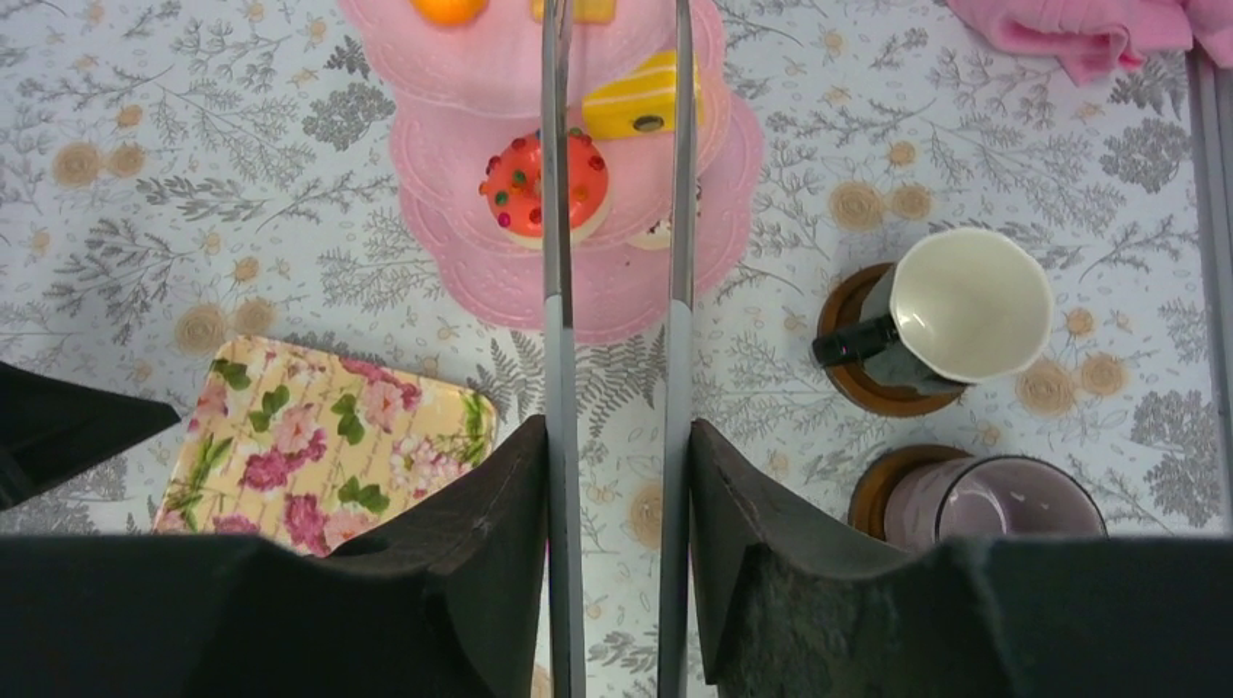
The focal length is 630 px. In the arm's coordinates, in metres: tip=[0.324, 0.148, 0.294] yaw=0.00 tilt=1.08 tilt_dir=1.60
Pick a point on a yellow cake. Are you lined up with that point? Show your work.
Yellow cake: pixel (631, 105)
Spot straight below the gripper: (647, 470)
Offset right in the image ~ -0.002 m
Offset up in the image ~ 0.185 m
Image right, in the arm's axes = (cos(yaw), sin(yaw)) = (cos(0.00), sin(0.00)) = (1.000, 0.000)
Image up, in the arm's axes = (-sin(yaw), cos(yaw)) = (0.000, 1.000)
Move = offset right * image right + offset up * image up = -0.002 * (1.000, 0.000) + 0.185 * (0.000, 1.000) = (-0.002, 0.185) m
New position = tip + move = (0.324, 0.148) + (-0.002, 0.185) = (0.322, 0.333) m
Length of the move = sqrt((-0.002)**2 + 0.185**2) = 0.185 m
Lined up (within 0.02 m)? 0.185 >= 0.02, so no
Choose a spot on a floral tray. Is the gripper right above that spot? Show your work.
Floral tray: pixel (332, 436)
Spot straight below the gripper: (647, 470)
Offset right in the image ~ -0.221 m
Offset up in the image ~ 0.023 m
Image right, in the arm's axes = (cos(yaw), sin(yaw)) = (cos(0.00), sin(0.00)) = (1.000, 0.000)
Image up, in the arm's axes = (-sin(yaw), cos(yaw)) = (0.000, 1.000)
Move = offset right * image right + offset up * image up = -0.221 * (1.000, 0.000) + 0.023 * (0.000, 1.000) = (-0.221, 0.023) m
New position = tip + move = (0.324, 0.148) + (-0.221, 0.023) = (0.103, 0.171) m
Length of the move = sqrt((-0.221)**2 + 0.023**2) = 0.222 m
Lined up (within 0.02 m)? 0.222 >= 0.02, so no
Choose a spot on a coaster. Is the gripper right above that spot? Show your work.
Coaster: pixel (884, 400)
Spot straight below the gripper: (647, 470)
Offset right in the image ~ 0.161 m
Offset up in the image ~ 0.044 m
Image right, in the arm's axes = (cos(yaw), sin(yaw)) = (cos(0.00), sin(0.00)) = (1.000, 0.000)
Image up, in the arm's axes = (-sin(yaw), cos(yaw)) = (0.000, 1.000)
Move = offset right * image right + offset up * image up = 0.161 * (1.000, 0.000) + 0.044 * (0.000, 1.000) = (0.161, 0.044) m
New position = tip + move = (0.324, 0.148) + (0.161, 0.044) = (0.485, 0.192) m
Length of the move = sqrt(0.161**2 + 0.044**2) = 0.167 m
Lined up (within 0.02 m)? 0.167 >= 0.02, so no
